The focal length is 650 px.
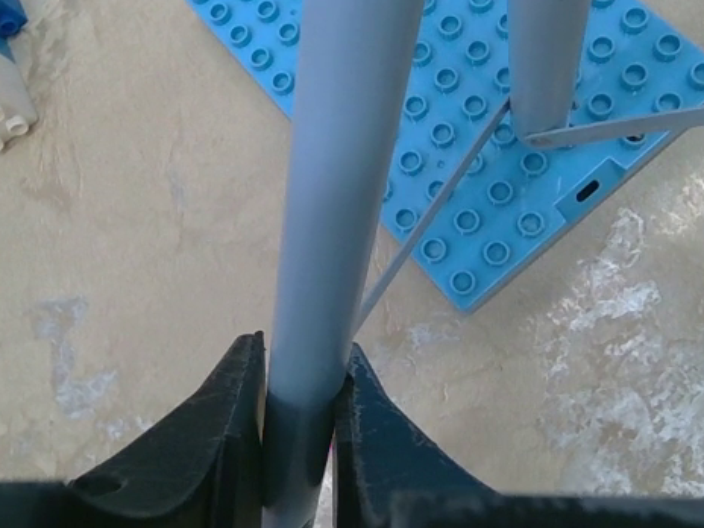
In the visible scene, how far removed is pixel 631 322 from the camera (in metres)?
0.240

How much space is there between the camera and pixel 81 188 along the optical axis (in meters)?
0.307

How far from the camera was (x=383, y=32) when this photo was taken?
6.6 cm

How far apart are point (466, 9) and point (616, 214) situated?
3.89 inches

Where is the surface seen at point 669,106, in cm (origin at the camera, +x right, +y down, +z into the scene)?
(11.3, -5.6, 23.1)

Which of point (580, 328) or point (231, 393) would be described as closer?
point (231, 393)

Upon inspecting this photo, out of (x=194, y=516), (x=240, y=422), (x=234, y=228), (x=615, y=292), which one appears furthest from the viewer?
(x=234, y=228)

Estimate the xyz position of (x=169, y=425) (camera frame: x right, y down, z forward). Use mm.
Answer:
(-26, 23, 93)

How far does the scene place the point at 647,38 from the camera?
0.237m

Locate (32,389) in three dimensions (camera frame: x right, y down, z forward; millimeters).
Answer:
(-146, 57, 294)

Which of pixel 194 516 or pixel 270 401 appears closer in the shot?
pixel 194 516

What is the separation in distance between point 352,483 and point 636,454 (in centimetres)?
18.9

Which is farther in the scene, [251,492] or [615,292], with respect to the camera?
[615,292]

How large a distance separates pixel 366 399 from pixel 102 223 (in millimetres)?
234

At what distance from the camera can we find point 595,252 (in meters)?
0.247

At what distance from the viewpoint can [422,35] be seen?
0.259m

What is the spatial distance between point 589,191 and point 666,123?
35 mm

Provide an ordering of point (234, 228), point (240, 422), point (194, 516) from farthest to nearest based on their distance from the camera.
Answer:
point (234, 228), point (240, 422), point (194, 516)

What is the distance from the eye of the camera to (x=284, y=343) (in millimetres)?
98

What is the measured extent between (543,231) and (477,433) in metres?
0.079

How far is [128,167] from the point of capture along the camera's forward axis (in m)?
0.303

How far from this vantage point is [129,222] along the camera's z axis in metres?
0.297

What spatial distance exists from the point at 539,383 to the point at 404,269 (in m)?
0.067
